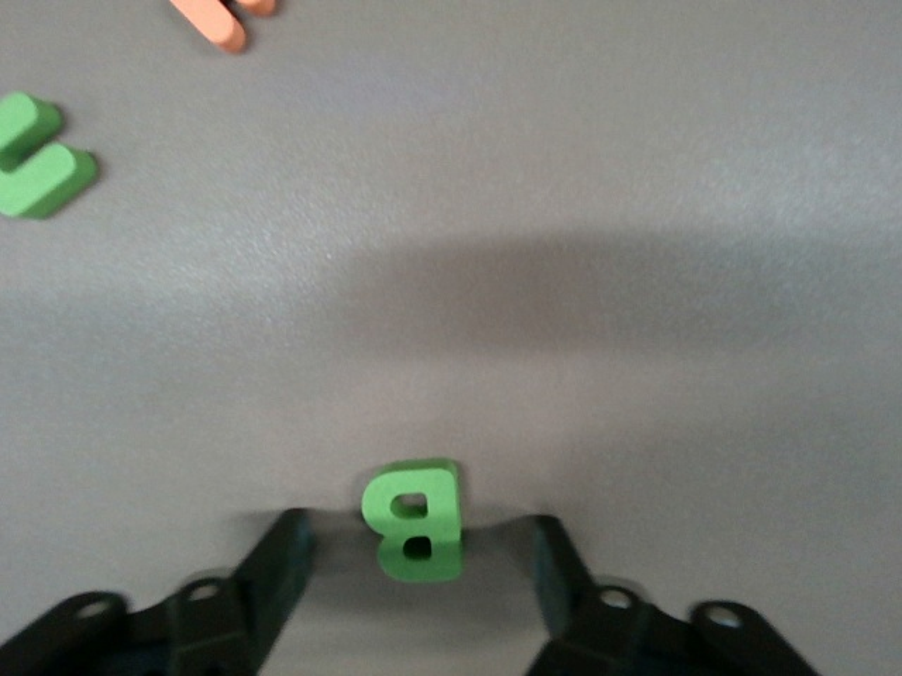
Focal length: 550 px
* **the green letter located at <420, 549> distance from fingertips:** 19mm
